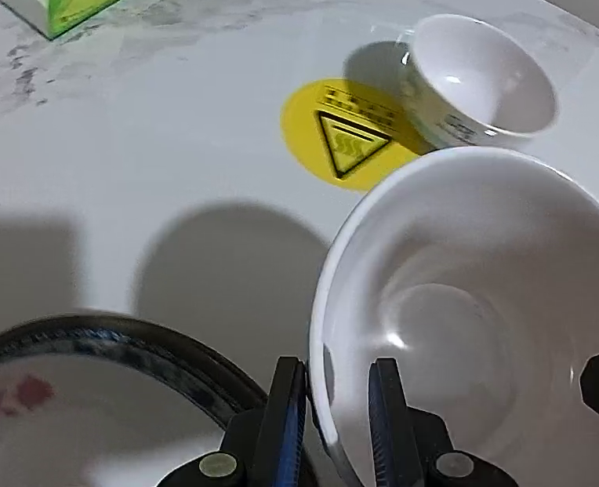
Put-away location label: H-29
Q: At what distance from the camera does the large plain white ceramic bowl at pixel (492, 313) appear? Roughly is fine.
A: approximately 6 in
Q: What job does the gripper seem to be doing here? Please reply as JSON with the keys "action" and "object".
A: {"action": "gripping by the rim, apparently to move it", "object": "white bowl"}
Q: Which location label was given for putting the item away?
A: H-29
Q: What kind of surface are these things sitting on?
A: A white, marble-patterned surface
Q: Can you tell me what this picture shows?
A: A black two-fingered gripper is at the rim of a big white bowl, with a smaller bowl, a dark-rimmed dish and a yellow warning sticker nearby.
